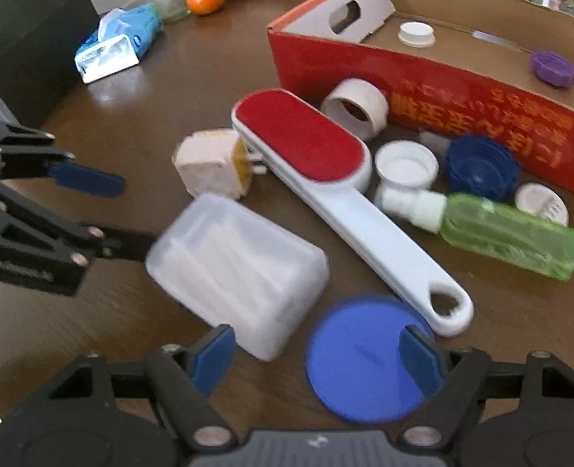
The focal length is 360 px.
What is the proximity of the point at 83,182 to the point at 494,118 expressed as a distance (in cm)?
28.2

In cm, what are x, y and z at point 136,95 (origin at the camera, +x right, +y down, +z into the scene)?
(-18.7, -16.9, 39.0)

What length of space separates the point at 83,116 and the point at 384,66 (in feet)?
1.247

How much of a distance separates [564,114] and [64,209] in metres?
0.416

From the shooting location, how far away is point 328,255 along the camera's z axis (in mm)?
218

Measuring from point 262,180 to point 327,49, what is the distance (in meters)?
0.112

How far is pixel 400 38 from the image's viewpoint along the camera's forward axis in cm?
34.4

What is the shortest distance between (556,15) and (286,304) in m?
0.411

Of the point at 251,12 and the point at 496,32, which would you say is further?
the point at 251,12

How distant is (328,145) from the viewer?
231 mm

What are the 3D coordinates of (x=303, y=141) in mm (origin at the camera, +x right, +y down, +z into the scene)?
(11, -62, 237)

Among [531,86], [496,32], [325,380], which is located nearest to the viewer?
[325,380]

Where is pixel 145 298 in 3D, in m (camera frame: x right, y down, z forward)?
(-0.096, 0.043, 0.227)

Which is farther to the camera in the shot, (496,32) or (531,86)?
(496,32)

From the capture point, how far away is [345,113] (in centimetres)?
25.8

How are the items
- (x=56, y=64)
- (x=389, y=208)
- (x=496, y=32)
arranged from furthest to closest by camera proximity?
(x=56, y=64) > (x=496, y=32) > (x=389, y=208)

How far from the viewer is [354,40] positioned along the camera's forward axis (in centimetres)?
33.8

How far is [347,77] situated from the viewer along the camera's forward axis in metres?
0.258

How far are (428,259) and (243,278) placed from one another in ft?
0.324

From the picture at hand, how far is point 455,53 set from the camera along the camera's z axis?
32.1 centimetres

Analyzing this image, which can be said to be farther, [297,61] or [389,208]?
[297,61]

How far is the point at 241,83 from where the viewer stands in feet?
1.145

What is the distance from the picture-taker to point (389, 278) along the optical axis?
0.186 metres
